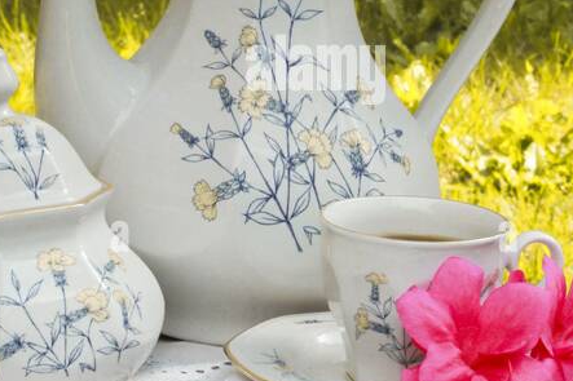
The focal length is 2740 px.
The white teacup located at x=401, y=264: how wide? approximately 0.068 metres
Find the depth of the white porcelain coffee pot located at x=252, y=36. approximately 1.064 metres
